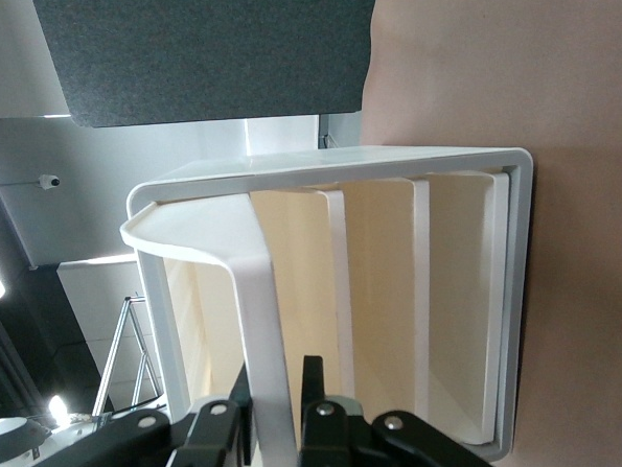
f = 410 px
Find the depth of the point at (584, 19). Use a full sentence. The camera is separated from the point at (584, 19) by 0.257 metres.
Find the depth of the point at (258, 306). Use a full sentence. The camera is separated from the point at (258, 306) by 0.128 metres.
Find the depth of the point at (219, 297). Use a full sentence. The camera is separated from the point at (219, 297) by 0.346 metres.
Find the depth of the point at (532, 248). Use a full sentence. The camera is separated from the point at (532, 248) by 0.320 metres.
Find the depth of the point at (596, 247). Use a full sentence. The camera is separated from the point at (596, 247) by 0.261 metres.
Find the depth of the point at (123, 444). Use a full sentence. The camera is separated from the point at (123, 444) by 0.099 metres.
